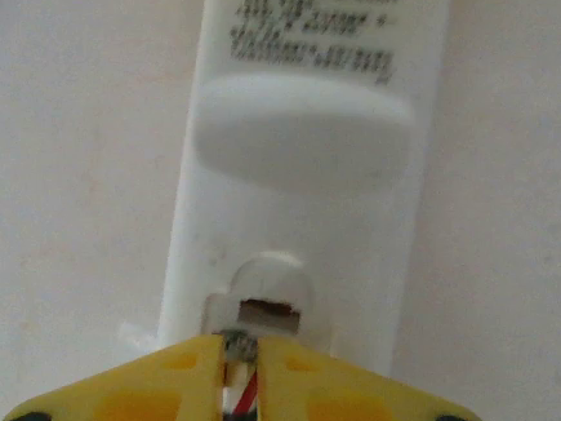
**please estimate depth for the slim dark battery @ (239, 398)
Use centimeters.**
9.7cm.

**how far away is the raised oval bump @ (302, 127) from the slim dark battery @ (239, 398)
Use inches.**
2.1in.

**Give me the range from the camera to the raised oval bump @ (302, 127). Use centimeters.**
9.6cm.

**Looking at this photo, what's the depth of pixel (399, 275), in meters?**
0.103m.

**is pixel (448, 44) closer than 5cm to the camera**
No.

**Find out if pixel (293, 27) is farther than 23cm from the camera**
No.

